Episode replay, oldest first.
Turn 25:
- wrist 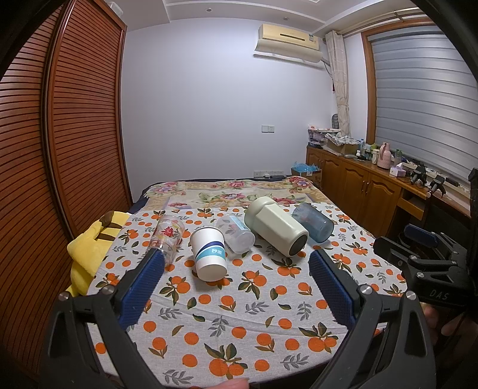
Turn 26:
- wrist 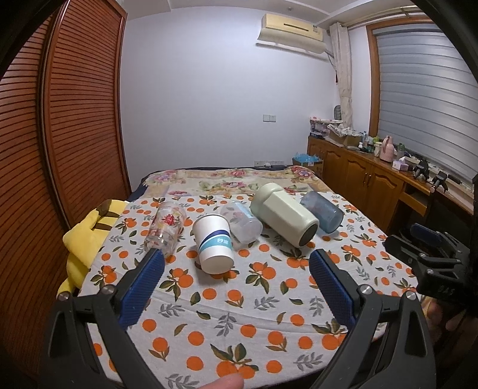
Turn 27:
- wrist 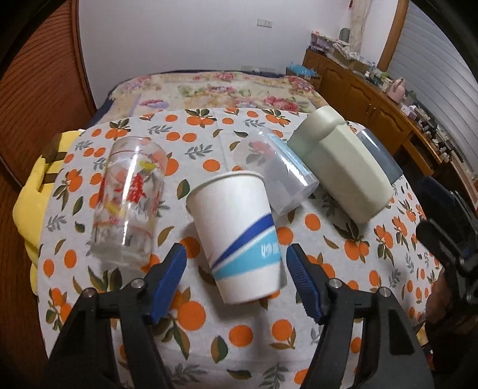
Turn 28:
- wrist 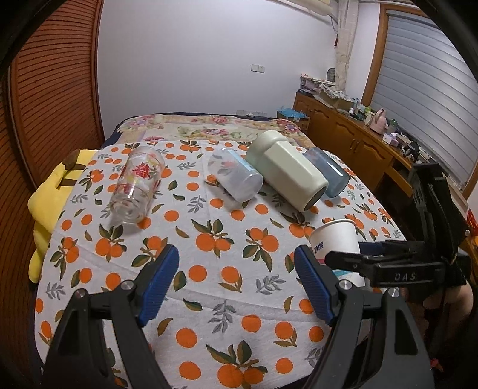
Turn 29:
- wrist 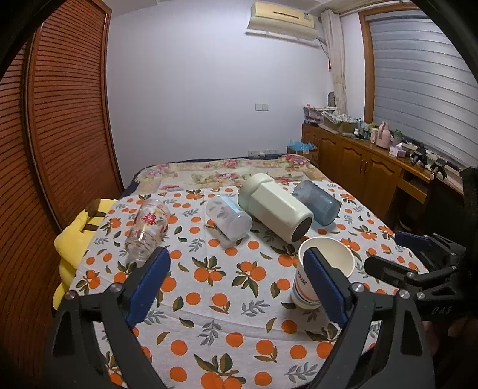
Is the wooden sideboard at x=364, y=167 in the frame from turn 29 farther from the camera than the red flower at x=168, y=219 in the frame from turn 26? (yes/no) Yes.
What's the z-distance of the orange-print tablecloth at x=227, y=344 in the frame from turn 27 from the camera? 12 cm.
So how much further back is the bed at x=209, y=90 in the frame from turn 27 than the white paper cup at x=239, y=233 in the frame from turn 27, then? 77 cm.
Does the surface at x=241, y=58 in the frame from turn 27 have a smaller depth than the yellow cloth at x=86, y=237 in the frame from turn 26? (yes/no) No.
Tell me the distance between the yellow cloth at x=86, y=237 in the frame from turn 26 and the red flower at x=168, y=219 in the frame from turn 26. 35 cm.
